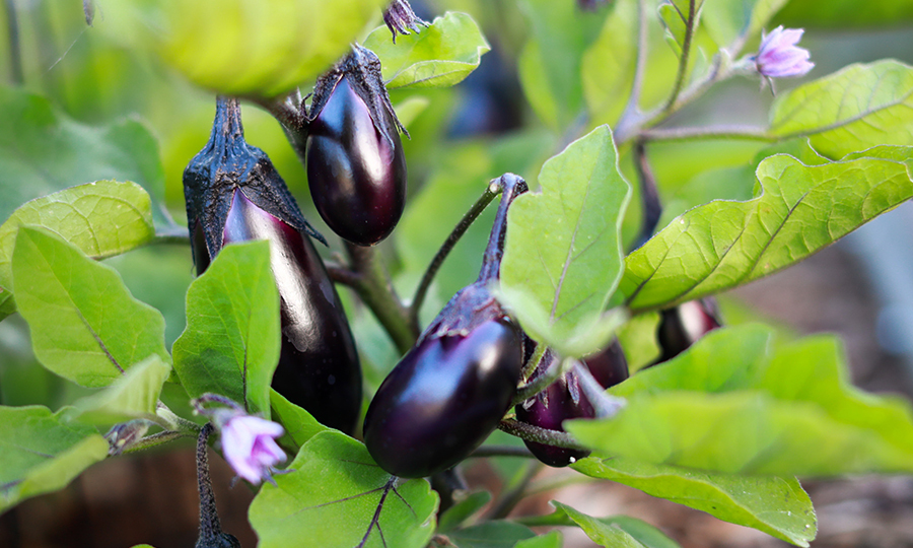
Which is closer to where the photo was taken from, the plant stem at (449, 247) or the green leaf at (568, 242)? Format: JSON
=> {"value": "green leaf"}
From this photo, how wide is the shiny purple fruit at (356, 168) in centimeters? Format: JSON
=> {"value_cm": 4.3}
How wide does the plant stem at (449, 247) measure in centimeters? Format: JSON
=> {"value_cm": 0.5}
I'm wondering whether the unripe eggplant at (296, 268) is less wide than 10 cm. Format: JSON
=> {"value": true}
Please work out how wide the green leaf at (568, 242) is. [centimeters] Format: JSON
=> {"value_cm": 4.9}
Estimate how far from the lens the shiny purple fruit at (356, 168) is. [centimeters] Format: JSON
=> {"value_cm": 39.7}
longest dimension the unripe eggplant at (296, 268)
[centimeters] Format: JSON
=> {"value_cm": 16.4}
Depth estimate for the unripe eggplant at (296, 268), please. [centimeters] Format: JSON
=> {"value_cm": 42.4}
